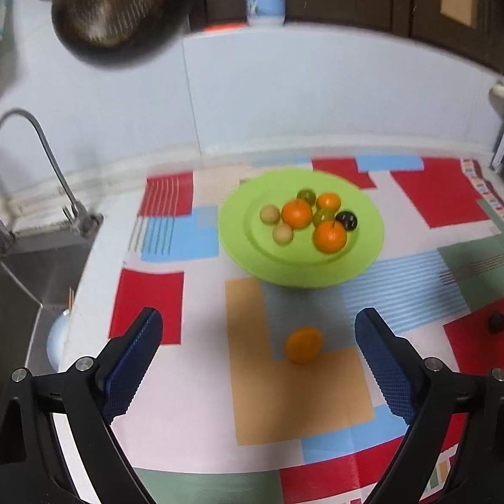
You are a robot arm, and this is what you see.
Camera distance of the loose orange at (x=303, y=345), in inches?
I'd estimate 8.5 inches.
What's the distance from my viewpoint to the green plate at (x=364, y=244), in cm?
It's 30.8 centimetres away.
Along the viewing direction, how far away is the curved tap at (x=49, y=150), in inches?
11.0 inches from the camera.
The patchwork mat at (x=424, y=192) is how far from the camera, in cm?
Approximately 39.4 centimetres.
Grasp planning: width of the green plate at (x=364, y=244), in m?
Close to 0.218 metres.
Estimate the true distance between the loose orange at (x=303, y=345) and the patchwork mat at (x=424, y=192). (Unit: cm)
Somewhere around 35.7 centimetres.
